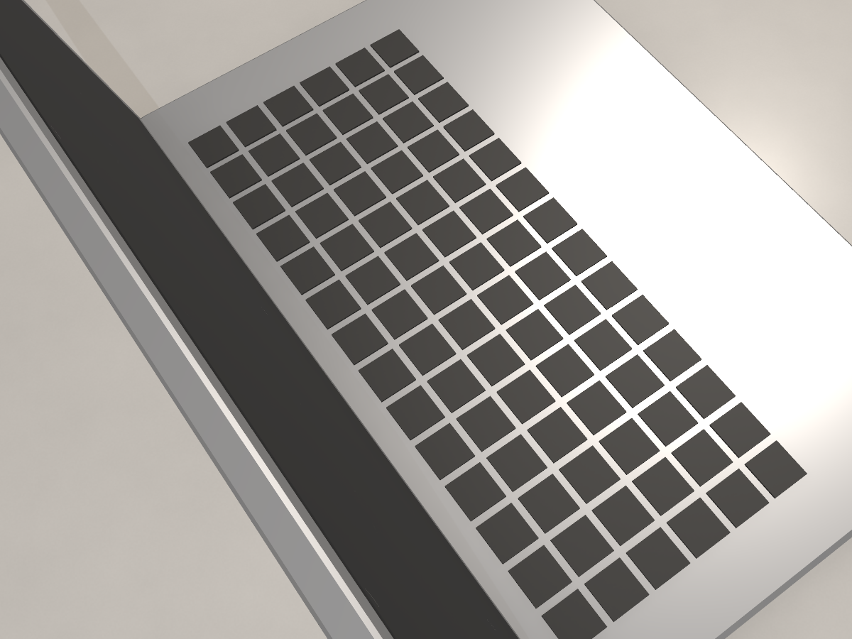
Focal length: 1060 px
pixel (558, 49) depth estimate:
48 centimeters
the laptop located at (470, 316) distance to camera:
42 centimeters
measured distance pixel (57, 517) to the laptop located at (470, 316):
17 centimeters
point-to-point distance pixel (419, 209)–pixel (558, 49):
11 centimeters
pixel (527, 537) z-depth:
38 centimeters
relative depth pixel (745, 56) wrt pixel (57, 517):
10 centimeters
pixel (419, 209) distance from viewpoint:
44 centimeters
